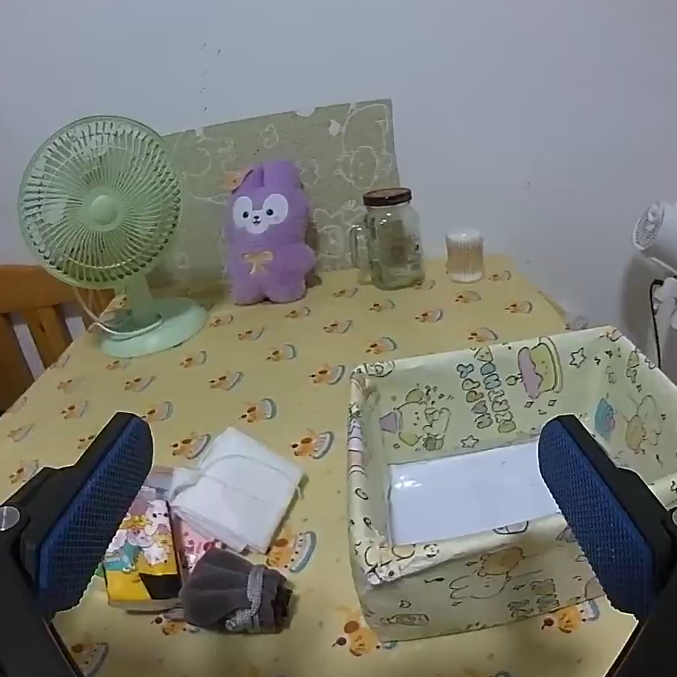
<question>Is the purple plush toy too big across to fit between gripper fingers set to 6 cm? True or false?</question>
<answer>True.</answer>
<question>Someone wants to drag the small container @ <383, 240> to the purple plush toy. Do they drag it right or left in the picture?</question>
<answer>Left.</answer>
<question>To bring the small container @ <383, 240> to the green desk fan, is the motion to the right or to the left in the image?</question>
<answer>Left.</answer>
